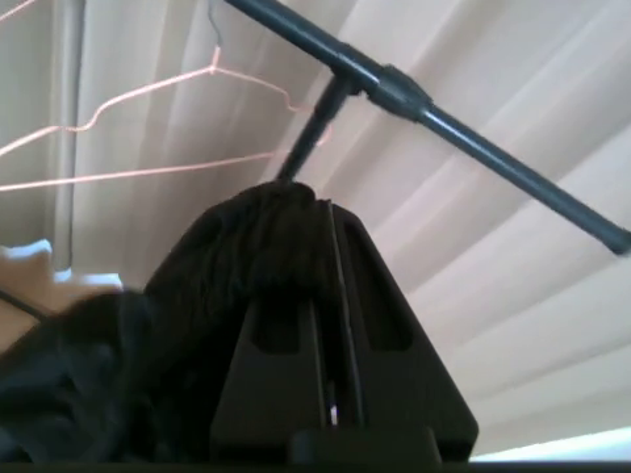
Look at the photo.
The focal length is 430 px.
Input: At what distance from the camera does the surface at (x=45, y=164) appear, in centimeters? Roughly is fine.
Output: 112 centimeters
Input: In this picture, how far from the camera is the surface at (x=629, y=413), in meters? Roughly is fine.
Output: 1.02 meters
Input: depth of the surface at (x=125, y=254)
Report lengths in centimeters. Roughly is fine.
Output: 130 centimeters
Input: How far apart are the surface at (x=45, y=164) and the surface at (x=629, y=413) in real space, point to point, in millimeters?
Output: 1569 millimeters
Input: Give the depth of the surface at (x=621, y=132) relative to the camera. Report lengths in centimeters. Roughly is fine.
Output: 59 centimeters
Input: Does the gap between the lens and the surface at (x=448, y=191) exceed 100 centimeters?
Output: nope
